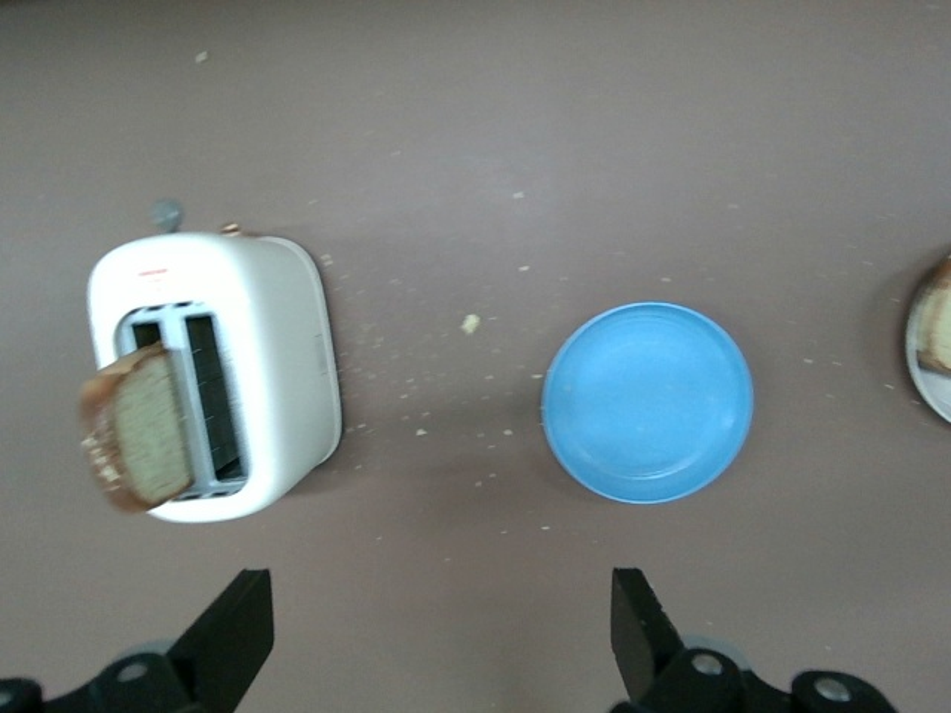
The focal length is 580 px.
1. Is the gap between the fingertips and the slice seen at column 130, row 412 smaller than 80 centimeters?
yep
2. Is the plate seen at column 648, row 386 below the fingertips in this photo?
Nope.
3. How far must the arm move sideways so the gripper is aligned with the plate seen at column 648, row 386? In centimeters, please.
17.6 centimeters right or so.
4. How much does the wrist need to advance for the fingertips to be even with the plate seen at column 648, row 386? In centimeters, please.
It's 40.6 centimeters.
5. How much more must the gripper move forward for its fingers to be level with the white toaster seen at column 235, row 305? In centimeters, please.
26.0 centimeters from the fingertips.
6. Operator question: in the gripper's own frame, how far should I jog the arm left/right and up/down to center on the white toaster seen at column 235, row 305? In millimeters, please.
It's 168 millimeters left and 81 millimeters up.
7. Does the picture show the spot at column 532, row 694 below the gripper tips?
Yep.
